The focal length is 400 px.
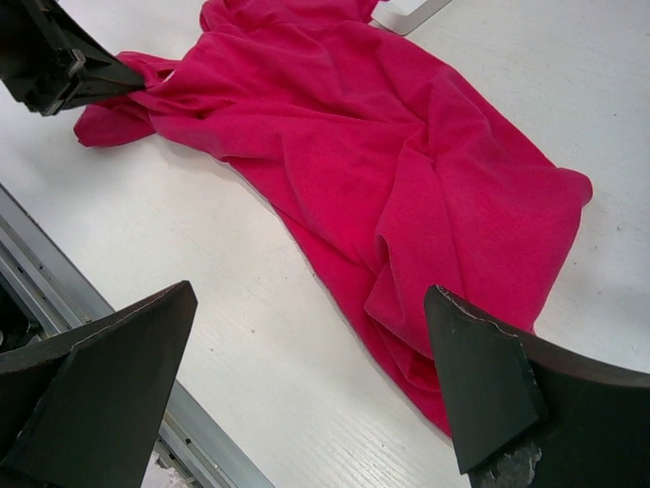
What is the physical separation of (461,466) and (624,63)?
34.5 centimetres

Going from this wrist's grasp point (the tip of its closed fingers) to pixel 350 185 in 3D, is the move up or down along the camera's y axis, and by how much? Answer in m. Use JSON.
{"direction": "up", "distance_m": 0.068}

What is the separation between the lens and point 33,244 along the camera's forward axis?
422 millimetres

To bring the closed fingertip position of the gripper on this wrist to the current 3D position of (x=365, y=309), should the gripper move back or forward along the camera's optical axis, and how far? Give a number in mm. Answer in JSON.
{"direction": "forward", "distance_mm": 141}

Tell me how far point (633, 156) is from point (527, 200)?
0.095 m

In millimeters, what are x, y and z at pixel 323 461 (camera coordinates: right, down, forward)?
(-1, 145, 271)

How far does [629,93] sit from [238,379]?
14.58 inches

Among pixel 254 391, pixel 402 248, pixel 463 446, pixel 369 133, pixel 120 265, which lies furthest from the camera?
pixel 120 265

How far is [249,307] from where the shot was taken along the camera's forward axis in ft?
1.065

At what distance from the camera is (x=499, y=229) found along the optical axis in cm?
25.4

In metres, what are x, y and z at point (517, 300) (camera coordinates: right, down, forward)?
(0.109, 0.029, 0.225)

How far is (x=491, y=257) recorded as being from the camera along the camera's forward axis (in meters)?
0.239

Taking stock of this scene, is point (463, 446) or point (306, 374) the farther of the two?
point (306, 374)

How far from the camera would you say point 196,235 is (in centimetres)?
36.3

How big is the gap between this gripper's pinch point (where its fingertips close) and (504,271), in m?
0.140

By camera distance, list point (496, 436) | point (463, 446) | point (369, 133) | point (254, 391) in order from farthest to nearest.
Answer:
1. point (369, 133)
2. point (254, 391)
3. point (463, 446)
4. point (496, 436)

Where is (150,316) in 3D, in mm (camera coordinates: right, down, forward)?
(-51, 19, 115)

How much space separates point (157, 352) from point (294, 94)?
296 millimetres

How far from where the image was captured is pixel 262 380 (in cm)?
30.1

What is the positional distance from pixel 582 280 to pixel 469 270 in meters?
0.096

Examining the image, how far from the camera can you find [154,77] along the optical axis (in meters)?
0.377

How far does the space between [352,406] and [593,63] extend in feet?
1.069

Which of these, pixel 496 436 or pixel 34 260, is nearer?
pixel 496 436

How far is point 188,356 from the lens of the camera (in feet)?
1.065

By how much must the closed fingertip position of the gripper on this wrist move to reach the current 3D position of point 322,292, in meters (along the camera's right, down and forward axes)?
(0.004, 0.017, 0.163)

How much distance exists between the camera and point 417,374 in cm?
26.1

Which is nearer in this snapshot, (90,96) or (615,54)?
(615,54)
